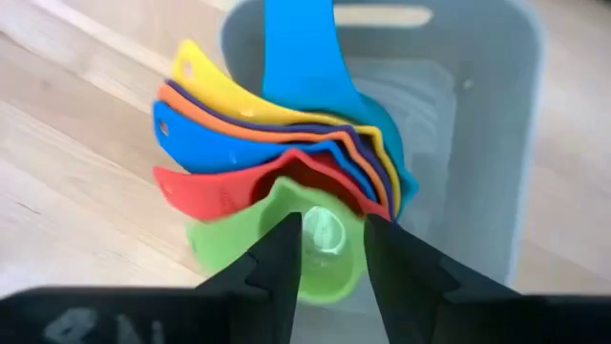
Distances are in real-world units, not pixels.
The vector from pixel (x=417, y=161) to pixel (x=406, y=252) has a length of 15 centimetres.
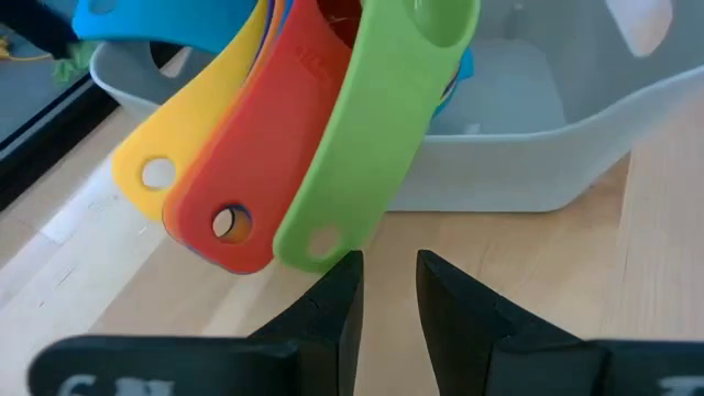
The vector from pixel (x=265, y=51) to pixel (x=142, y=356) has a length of 9 centimetres.
